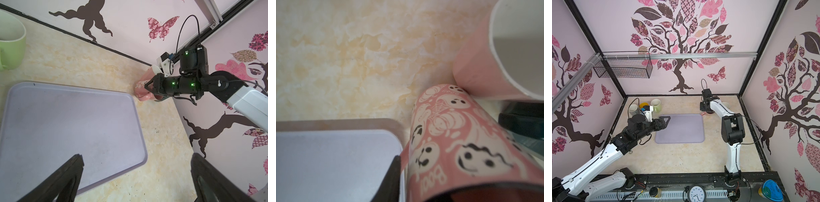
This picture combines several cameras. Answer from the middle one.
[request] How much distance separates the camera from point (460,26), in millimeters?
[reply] 188 millimeters
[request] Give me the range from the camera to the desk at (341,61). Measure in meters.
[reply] 0.199 meters
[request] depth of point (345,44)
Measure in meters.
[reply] 0.199 meters
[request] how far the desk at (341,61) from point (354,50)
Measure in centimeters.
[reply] 2.9 centimeters
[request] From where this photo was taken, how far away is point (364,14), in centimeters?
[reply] 19.8 centimeters
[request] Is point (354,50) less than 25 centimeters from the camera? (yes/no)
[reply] yes
